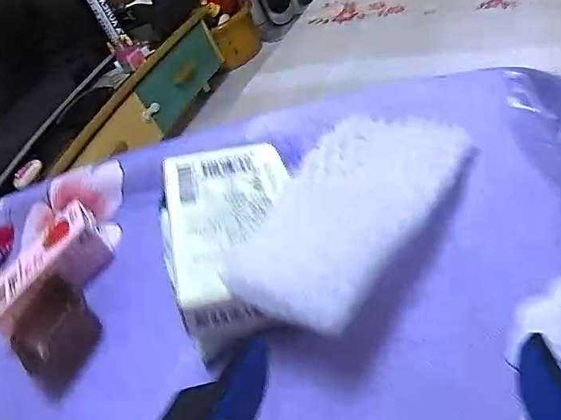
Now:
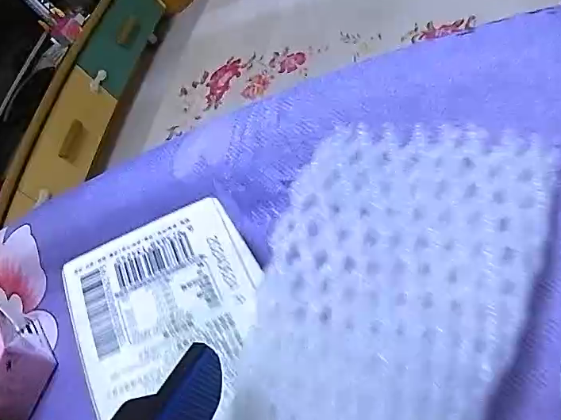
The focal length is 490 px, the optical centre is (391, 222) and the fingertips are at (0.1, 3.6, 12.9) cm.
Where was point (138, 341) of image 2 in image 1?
[209, 201]
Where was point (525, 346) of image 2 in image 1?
[433, 230]
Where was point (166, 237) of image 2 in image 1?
[237, 157]
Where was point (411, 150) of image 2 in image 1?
[390, 128]
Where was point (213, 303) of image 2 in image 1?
[259, 190]
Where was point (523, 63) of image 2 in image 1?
[467, 93]
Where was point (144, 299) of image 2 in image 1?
[217, 182]
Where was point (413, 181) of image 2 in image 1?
[385, 136]
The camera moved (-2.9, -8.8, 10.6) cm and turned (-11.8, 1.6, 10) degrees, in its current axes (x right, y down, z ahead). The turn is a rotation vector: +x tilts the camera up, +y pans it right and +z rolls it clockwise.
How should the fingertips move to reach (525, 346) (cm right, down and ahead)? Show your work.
In image 1: (433, 230)
Lens distortion: small
Corrected for the turn = (433, 230) rotated by (11.8, -1.6, -10) degrees = (412, 122)
Disparity in y = 122 - 346 = -224 px
Pixels from centre = 122 - 222 = -100 px
Depth = (focal length * move down - pixels from centre * move ahead) / disparity = (490 * (-8.8) - (-100) * 10.6) / (-224) = (-4312 - (-1060)) / (-224) = -3252 / (-224) = 14.5 cm
Right of the camera ~ 4.2 cm
Down from the camera ~ 3.9 cm
Offset = (right, down, depth) - fingertips = (4.2, 3.9, 14.5) - (0.1, 3.6, 12.9) = (4.1, 0.3, 1.6) cm
Would closing now pinch that exact spot? maybe
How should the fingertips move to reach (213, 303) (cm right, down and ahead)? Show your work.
In image 1: (259, 190)
Lens distortion: small
Corrected for the turn = (259, 190) rotated by (11.8, -1.6, -10) degrees = (227, 112)
Disparity in y = 112 - 303 = -191 px
Pixels from centre = 112 - 222 = -110 px
Depth = (focal length * move down - pixels from centre * move ahead) / disparity = (490 * (-8.8) - (-110) * 10.6) / (-191) = (-4312 - (-1166)) / (-191) = -3146 / (-191) = 16.5 cm
Right of the camera ~ -6.3 cm
Down from the camera ~ 2.9 cm
Offset = (right, down, depth) - fingertips = (-6.3, 2.9, 16.5) - (0.1, 3.6, 12.9) = (-6.4, -0.7, 3.6) cm
Would closing now pinch that exact spot? no
